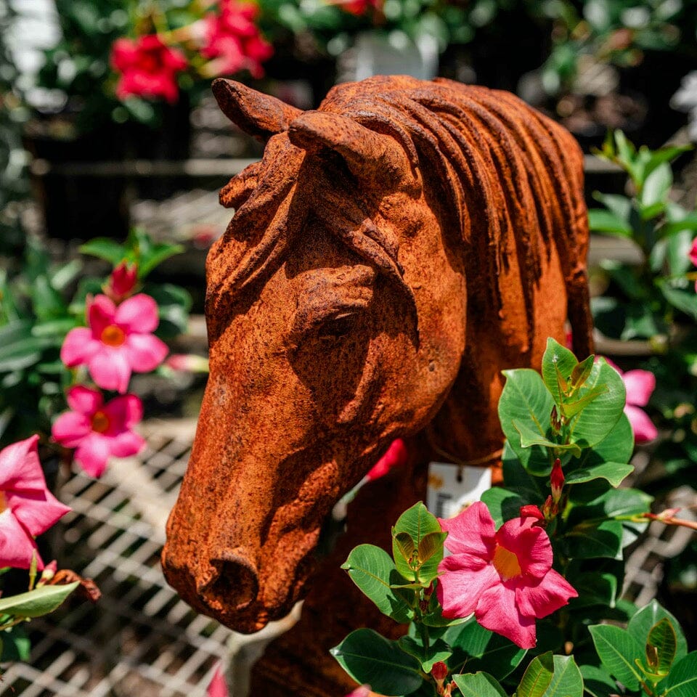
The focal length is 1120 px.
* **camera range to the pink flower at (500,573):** 0.574 metres
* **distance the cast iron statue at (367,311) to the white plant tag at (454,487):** 0.180 metres
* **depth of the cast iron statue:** 0.591 metres
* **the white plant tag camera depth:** 0.722 metres
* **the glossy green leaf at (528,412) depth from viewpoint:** 0.617 metres
